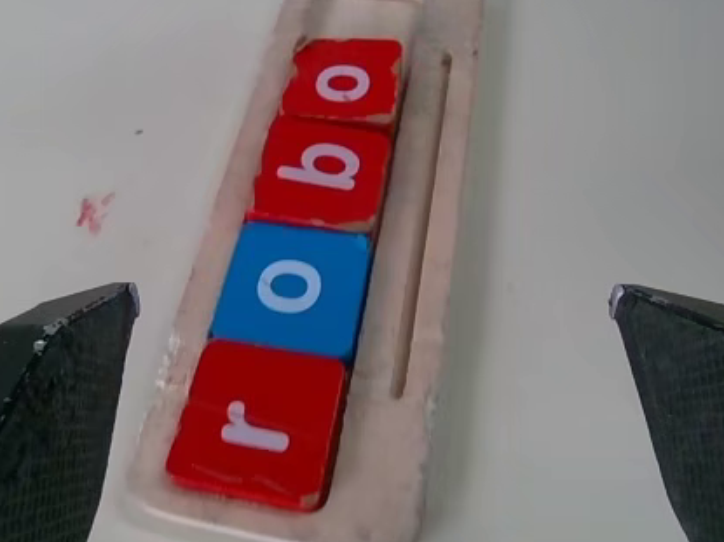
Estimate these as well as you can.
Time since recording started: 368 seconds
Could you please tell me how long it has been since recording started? 368 seconds
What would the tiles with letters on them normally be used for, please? Letter tiles like these are normally used for spelling out words in play or learning.
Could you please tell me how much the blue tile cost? I'm sorry, but the price of the blue tile can't be told from this photo.
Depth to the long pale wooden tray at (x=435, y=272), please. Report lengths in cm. 16 cm
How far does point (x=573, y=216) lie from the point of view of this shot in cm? 17 cm
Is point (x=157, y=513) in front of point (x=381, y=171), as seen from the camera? yes
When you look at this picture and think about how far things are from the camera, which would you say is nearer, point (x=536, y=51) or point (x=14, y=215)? point (x=14, y=215)
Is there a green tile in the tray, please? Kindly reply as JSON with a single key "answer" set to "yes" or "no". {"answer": "no"}
